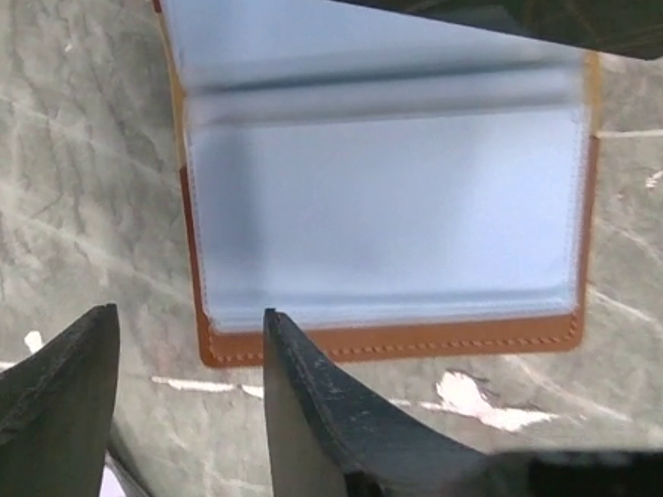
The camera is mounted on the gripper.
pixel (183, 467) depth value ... 201 millimeters
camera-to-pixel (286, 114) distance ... 157 millimeters
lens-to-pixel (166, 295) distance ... 184 millimeters
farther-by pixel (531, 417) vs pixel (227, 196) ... 37 millimeters
